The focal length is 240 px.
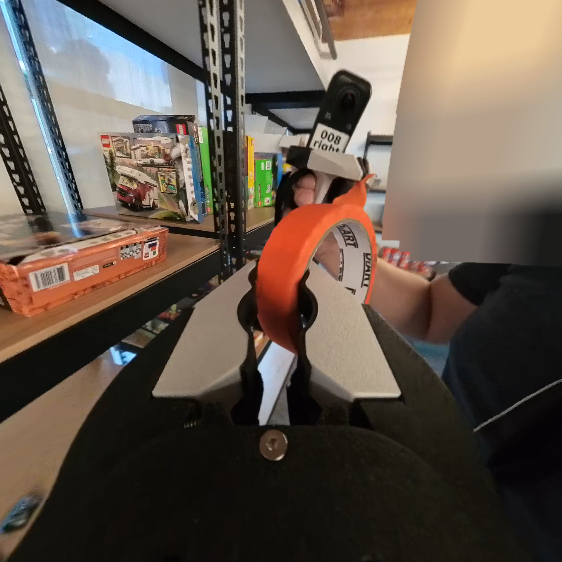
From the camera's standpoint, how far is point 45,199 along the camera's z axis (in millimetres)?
697

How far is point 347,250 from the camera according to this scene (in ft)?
0.57

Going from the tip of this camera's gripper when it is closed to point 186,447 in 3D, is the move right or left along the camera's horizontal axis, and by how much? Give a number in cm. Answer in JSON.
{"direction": "left", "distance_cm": 1.9}

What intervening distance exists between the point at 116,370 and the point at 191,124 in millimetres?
846

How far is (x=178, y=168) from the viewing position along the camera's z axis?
0.61 meters

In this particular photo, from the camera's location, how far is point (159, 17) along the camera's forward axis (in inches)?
30.80

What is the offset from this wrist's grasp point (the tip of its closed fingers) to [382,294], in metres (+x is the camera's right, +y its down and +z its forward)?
(0.151, 0.035, 0.197)

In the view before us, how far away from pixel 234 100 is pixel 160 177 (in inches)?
11.39

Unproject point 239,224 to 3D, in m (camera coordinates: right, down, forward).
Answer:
(-0.105, -0.144, 0.599)

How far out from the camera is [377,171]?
11.265ft

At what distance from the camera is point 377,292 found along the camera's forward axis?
1.146 feet

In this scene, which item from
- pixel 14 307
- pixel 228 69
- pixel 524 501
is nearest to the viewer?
pixel 524 501

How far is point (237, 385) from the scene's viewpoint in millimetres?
71

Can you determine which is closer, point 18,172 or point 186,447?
point 186,447

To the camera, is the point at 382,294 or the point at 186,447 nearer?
the point at 186,447

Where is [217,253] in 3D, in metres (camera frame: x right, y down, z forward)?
(-0.135, -0.059, 0.501)

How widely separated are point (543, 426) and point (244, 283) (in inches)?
8.22

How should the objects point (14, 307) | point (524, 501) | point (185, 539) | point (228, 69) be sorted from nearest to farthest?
point (185, 539), point (524, 501), point (14, 307), point (228, 69)

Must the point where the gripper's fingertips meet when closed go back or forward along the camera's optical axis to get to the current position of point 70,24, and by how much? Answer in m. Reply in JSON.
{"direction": "forward", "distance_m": 0.528}

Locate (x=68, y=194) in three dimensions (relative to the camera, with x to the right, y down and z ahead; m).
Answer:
(-0.671, -0.273, 0.747)

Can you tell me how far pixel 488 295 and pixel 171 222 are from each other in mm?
711

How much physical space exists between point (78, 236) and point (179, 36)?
1.06 m

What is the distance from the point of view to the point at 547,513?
0.13 metres

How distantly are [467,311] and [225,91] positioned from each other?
59.2cm

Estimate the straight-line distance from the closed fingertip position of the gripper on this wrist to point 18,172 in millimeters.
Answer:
877

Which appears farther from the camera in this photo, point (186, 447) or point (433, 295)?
point (433, 295)

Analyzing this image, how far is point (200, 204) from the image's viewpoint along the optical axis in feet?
2.29
